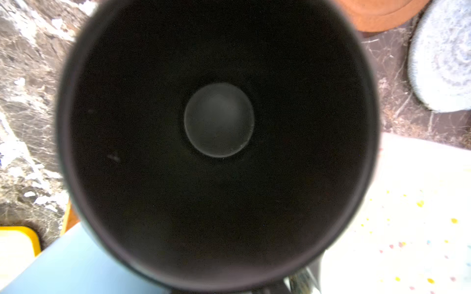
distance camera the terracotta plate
~13 centimetres.
